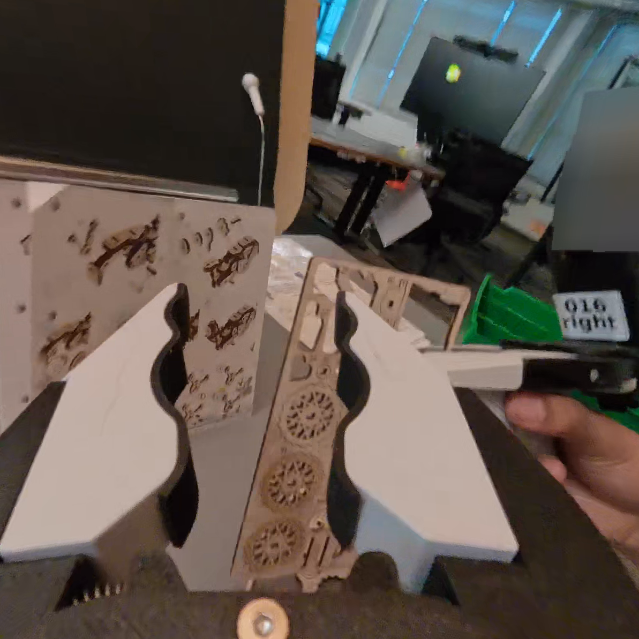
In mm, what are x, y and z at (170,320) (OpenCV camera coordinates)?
(-41, 0, 111)

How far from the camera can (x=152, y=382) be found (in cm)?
8.8

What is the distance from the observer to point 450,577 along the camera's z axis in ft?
0.203

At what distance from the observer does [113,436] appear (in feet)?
0.245

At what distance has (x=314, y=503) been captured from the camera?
20.0 cm

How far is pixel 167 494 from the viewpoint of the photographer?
2.61 inches

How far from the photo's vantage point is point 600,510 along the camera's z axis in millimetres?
264

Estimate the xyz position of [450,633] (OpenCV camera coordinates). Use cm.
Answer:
(1.5, 3.6, 5.1)

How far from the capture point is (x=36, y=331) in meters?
0.184

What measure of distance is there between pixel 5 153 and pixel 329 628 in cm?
23.4

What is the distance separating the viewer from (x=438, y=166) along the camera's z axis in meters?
3.522

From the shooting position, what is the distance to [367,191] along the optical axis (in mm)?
3321

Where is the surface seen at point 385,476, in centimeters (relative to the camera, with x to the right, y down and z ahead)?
(1.0, 2.7, 7.4)
